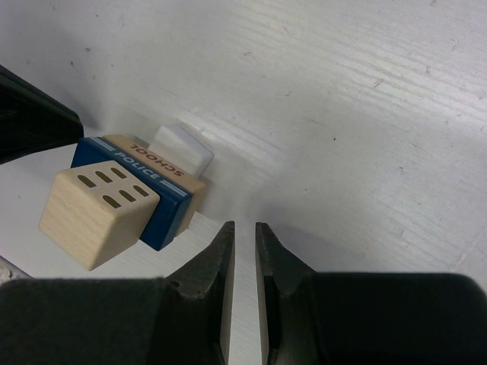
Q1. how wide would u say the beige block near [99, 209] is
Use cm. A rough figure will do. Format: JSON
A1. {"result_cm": 4}

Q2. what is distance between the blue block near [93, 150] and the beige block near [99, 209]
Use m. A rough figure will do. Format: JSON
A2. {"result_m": 0.04}

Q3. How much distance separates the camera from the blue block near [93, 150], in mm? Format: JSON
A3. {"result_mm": 136}

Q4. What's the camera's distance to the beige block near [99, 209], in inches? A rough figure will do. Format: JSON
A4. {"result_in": 4}

